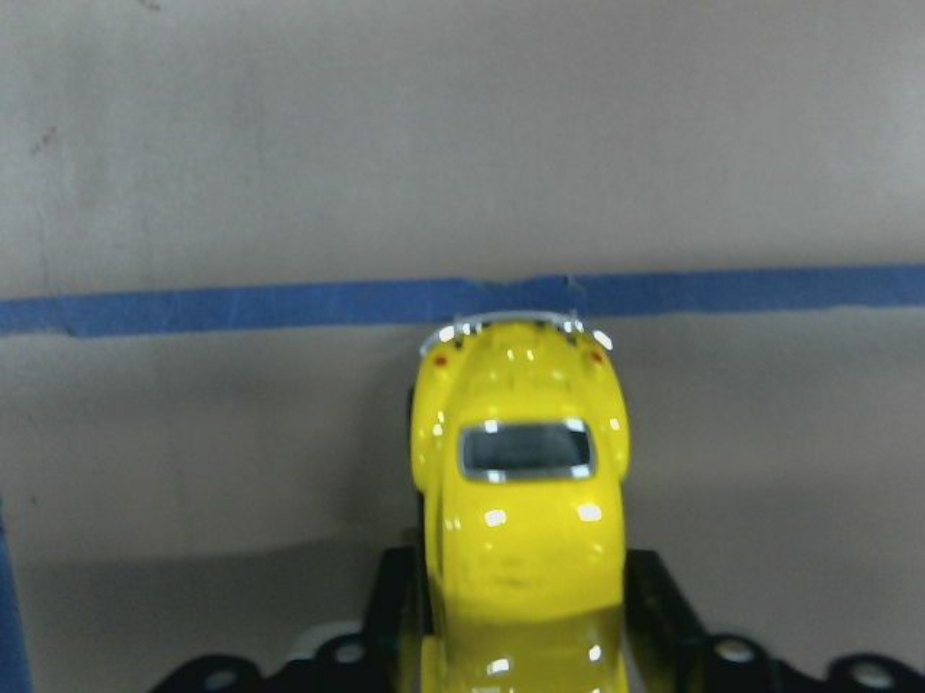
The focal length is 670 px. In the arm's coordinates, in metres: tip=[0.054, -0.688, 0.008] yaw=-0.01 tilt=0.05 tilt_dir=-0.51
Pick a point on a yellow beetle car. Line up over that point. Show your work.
Yellow beetle car: pixel (518, 410)
Where the gripper would land: (518, 589)
Gap right in the picture ≈ -0.001 m
Gap up in the picture ≈ 0.049 m
Picture right, in the arm's axes = (cos(yaw), sin(yaw)) = (cos(-0.01), sin(-0.01)) = (1.000, -0.010)
Picture up, in the arm's axes = (-sin(yaw), cos(yaw)) = (0.010, 1.000)
Move = gap right · picture right + gap up · picture up = -0.001 · (1.000, -0.010) + 0.049 · (0.010, 1.000) = (-0.001, 0.049) m
Target = tip + move = (0.054, -0.688) + (-0.001, 0.049) = (0.053, -0.639) m
Length of the move = √((-0.001)² + 0.049²) = 0.049 m
Lined up already (within 0.02 m)? 0.049 ≥ 0.02, so no
